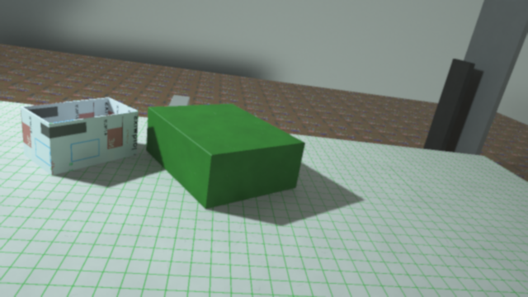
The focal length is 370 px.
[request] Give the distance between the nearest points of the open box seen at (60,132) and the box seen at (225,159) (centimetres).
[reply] approx. 2.2cm
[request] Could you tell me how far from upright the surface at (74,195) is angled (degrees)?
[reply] approx. 90 deg
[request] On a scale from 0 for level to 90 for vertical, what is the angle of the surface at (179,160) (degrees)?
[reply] approx. 90 deg
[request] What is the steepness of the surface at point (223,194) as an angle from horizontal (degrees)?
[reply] approx. 90 deg
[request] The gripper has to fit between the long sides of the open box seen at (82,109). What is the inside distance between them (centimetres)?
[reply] approx. 8.9cm
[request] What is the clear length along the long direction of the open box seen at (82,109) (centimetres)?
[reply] approx. 14.9cm
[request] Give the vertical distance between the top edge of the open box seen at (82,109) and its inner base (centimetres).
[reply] approx. 8.3cm
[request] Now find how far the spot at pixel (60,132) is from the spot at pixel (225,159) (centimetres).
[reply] approx. 25.7cm
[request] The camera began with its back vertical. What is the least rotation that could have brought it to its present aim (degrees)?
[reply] approx. 21 deg
